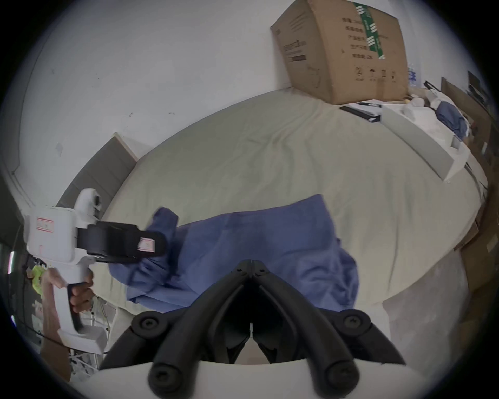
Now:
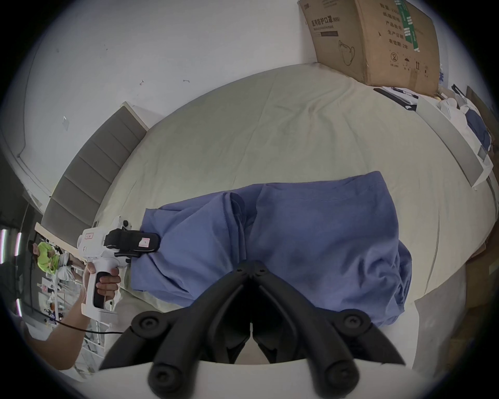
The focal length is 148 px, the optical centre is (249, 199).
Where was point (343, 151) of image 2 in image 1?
[299, 177]
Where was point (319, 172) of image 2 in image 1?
[276, 199]
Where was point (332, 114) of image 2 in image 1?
[294, 142]
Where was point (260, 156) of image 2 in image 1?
[230, 189]
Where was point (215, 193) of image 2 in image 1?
[193, 222]
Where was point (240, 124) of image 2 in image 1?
[216, 159]
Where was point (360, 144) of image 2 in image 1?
[316, 168]
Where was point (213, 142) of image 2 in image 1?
[193, 176]
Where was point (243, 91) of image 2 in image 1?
[222, 124]
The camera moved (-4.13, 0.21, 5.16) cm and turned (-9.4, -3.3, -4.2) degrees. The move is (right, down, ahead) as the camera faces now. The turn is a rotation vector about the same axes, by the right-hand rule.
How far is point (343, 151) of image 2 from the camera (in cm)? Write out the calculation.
Match in image 1: (299, 177)
Lens distortion: too large to triangulate
Depth by eye ≈ 21.2 cm
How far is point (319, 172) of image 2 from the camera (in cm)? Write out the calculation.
Match in image 1: (276, 199)
Lens distortion: too large to triangulate
Depth by eye ≈ 20.8 cm
